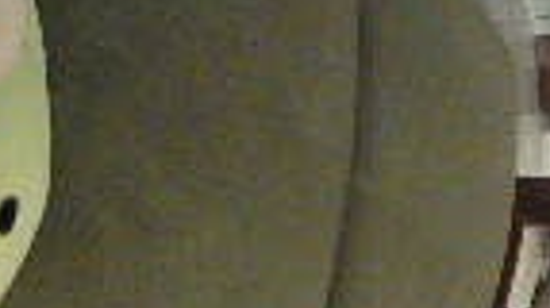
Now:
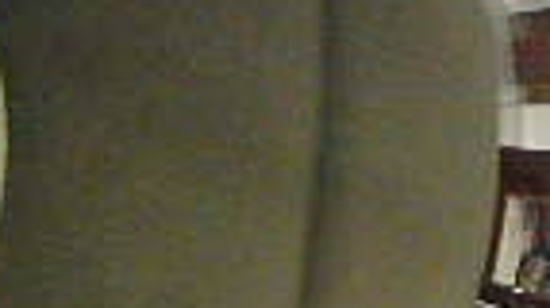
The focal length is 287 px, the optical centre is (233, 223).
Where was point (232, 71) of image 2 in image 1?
[280, 115]
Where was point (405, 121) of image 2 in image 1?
[428, 157]
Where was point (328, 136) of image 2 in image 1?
[359, 173]
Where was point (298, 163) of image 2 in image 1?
[331, 198]
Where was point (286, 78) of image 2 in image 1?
[325, 122]
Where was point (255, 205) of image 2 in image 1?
[292, 235]
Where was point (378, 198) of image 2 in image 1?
[400, 229]
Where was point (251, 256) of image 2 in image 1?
[286, 278]
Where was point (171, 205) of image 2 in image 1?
[222, 232]
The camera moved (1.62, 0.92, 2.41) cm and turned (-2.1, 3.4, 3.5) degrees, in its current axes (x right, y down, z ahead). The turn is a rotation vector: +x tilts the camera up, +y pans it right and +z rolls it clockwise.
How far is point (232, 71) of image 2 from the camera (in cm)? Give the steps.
In image 1: (280, 115)
Lens distortion: too large to triangulate
Depth ≈ 15.4 cm
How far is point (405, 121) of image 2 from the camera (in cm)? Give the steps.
In image 1: (428, 157)
Lens distortion: too large to triangulate
Depth ≈ 24.8 cm
